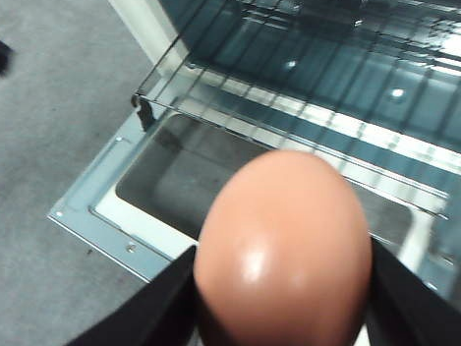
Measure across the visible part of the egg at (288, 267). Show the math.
Actual size ≈ 4.0 cm
Edges: (194, 267), (371, 267)
Size in pixels = 371 - 194 = 177 px
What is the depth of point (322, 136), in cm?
35.4
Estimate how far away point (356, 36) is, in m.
0.414
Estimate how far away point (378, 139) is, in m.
0.318
